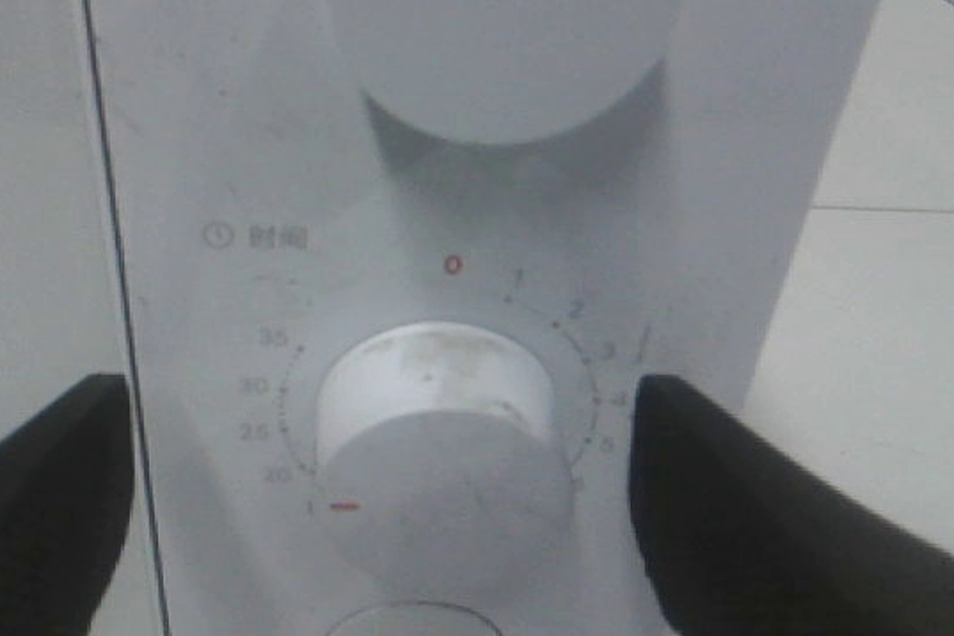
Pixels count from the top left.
i'm wondering: would 3.7 centimetres forward take the fingertips past the round button seen at (411, 633)? Return a boolean.
True
Should the gripper move down or up in the image if it needs to back off from the round button seen at (411, 633)?
Up.
